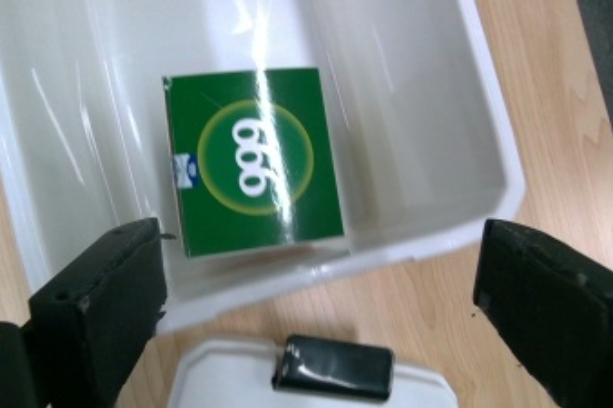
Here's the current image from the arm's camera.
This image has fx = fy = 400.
- How wide is the green box where the fingers would close on it?
- 73 millimetres
- Can you tell me whether the green box or the lid is closer to the camera?
- the green box
